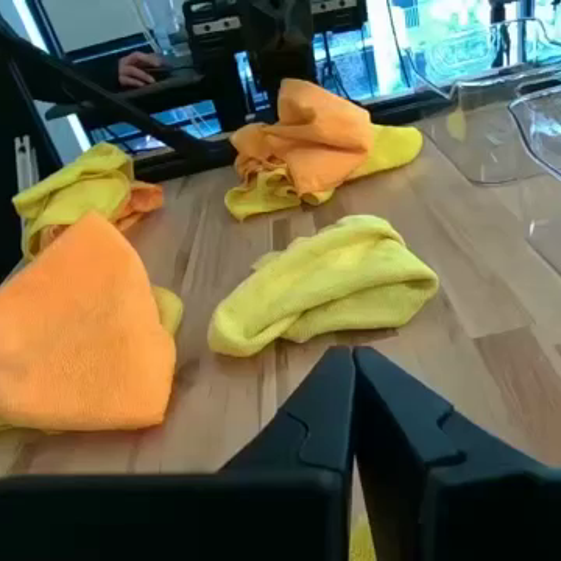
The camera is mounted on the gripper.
How far does the orange towel at (61, 348) sit to either side of the jaws? -> That's 18.0 centimetres to the left.
Robot, how far forward along the gripper's axis is the orange towel at (61, 348) from your fingertips? -> Around 21.1 centimetres to go.
Q: how far are the fingertips from the bright yellow fluffy microfiber towel at (346, 281)? -> roughly 24.2 centimetres
